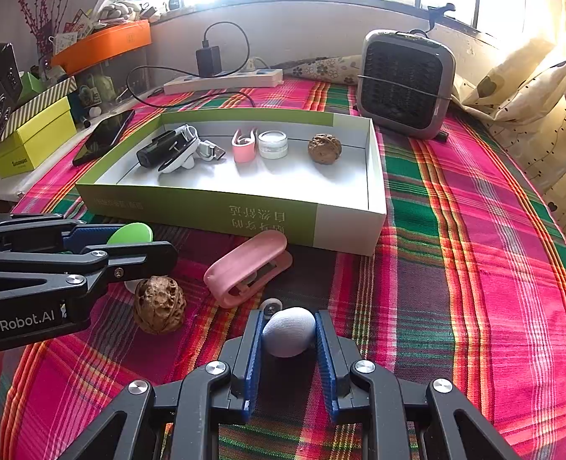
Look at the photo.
What's the depth of the walnut near x=160, y=303 in this frame? Round it.
11 cm
The spot at pixel x=179, y=64 to the walnut near x=160, y=303, how far? Round it.
68 cm
Need the farther of the spot at pixel x=179, y=64 and the pink clip case near x=246, y=265 from the camera.
the spot at pixel x=179, y=64
Determine whether the spot at pixel x=203, y=317 is positioned at a distance of less than 5 cm from the camera.
nope
